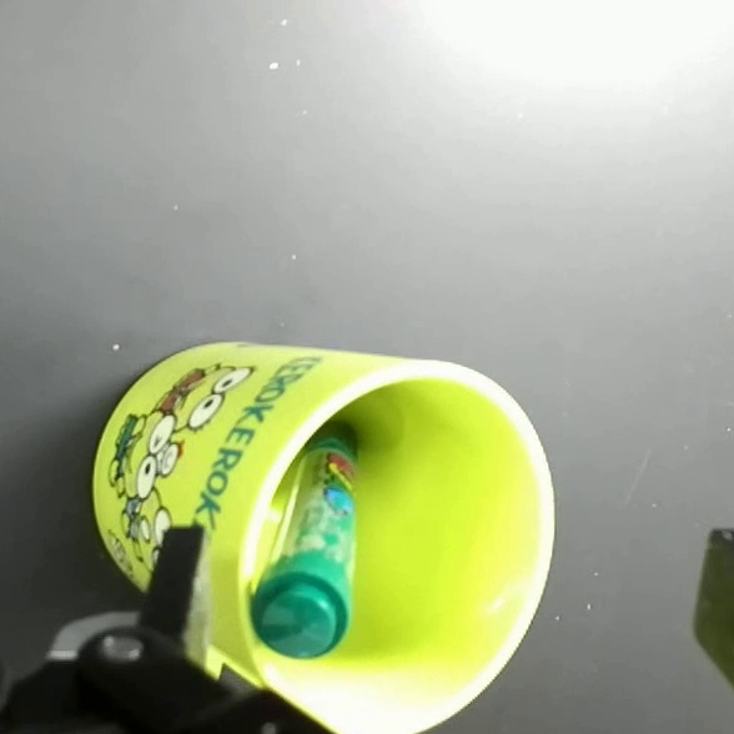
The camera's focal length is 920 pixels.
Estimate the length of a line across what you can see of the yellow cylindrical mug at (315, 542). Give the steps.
Real size ≈ 11.9 cm
Edge pixels: (94, 517), (548, 569)
Apparent size = √((548 − 94)² + (569 − 517)²) = 457 px
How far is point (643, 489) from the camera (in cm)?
38.4
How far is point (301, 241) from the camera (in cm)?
28.2
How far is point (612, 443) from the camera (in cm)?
37.0
